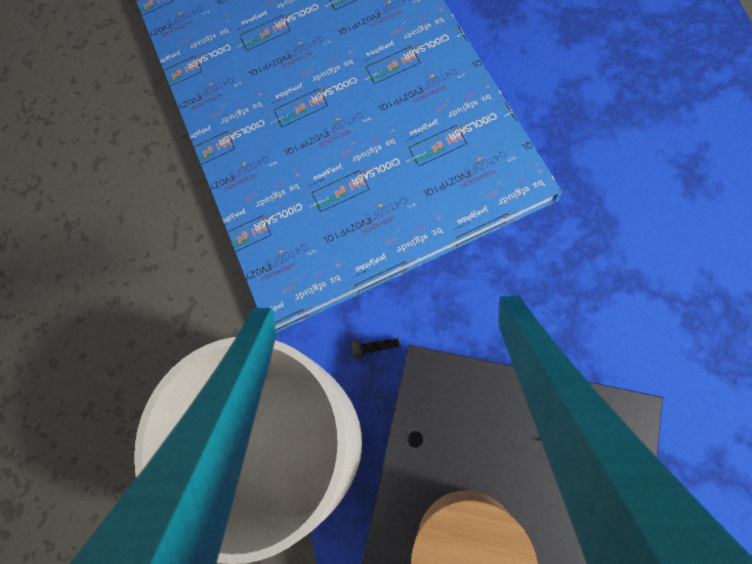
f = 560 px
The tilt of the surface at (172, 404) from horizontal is 89 deg.
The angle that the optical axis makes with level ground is 73 deg.
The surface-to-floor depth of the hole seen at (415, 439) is 14 millimetres.
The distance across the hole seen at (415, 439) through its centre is 7 millimetres.
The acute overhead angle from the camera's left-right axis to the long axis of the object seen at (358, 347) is 9 deg.
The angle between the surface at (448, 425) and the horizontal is 0 deg.
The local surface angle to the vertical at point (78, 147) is 90 deg.
